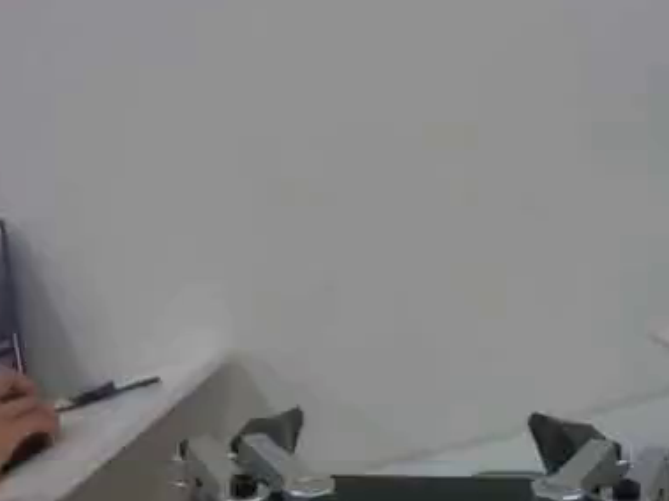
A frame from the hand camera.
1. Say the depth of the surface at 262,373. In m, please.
0.766 meters
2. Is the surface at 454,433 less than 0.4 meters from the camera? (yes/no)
No
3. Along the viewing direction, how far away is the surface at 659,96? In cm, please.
61.0 centimeters
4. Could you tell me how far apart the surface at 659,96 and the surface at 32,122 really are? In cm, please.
76.3 centimeters
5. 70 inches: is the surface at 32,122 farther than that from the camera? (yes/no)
No
